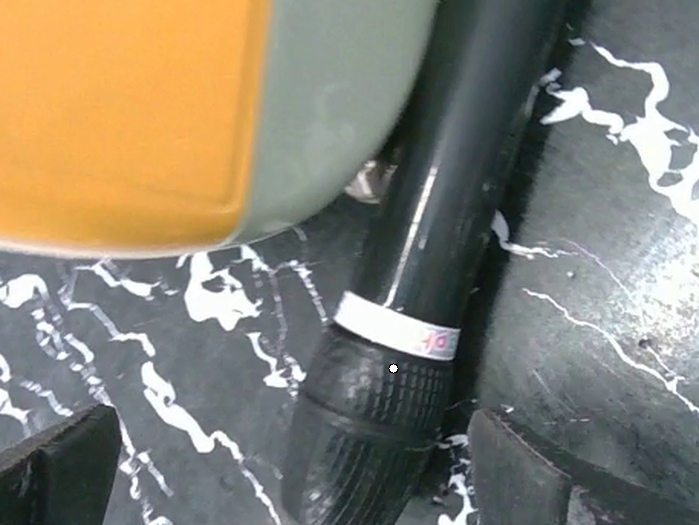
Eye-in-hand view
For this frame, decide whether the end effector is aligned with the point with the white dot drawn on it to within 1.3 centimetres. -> no
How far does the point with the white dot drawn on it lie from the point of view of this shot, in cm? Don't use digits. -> eighteen centimetres
